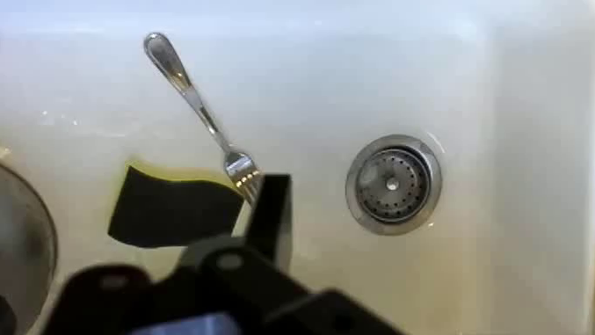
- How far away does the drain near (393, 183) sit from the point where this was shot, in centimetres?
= 70.6
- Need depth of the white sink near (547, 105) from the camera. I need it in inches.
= 24.6
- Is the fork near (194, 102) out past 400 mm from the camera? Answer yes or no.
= Yes.
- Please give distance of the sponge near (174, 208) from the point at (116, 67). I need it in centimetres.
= 14.9
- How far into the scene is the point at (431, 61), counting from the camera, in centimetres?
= 67.7
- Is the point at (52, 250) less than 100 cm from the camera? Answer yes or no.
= Yes.
